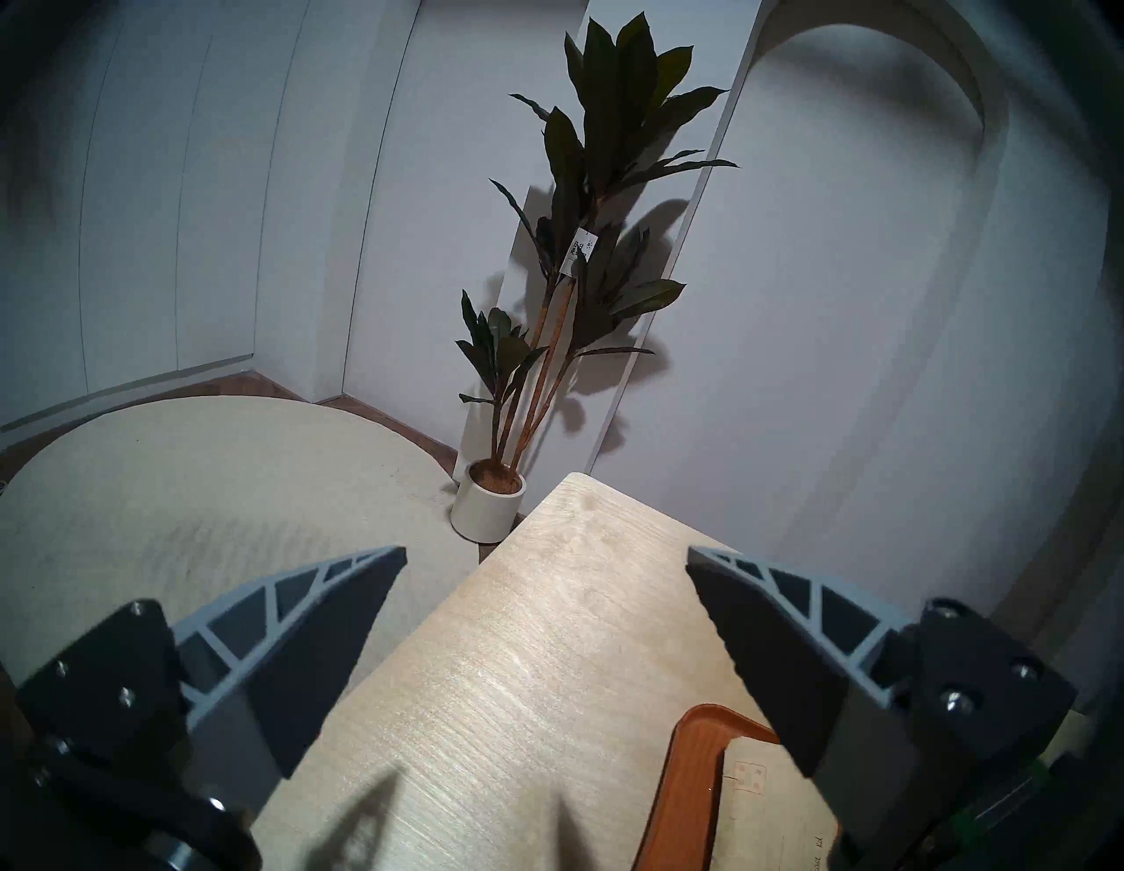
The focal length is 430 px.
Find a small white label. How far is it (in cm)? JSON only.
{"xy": [583, 243], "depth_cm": 108.8}
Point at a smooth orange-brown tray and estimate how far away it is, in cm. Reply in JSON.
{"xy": [677, 842], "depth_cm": 19.9}
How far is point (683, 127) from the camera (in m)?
1.081
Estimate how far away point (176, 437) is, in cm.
128.5
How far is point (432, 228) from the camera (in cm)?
160.6
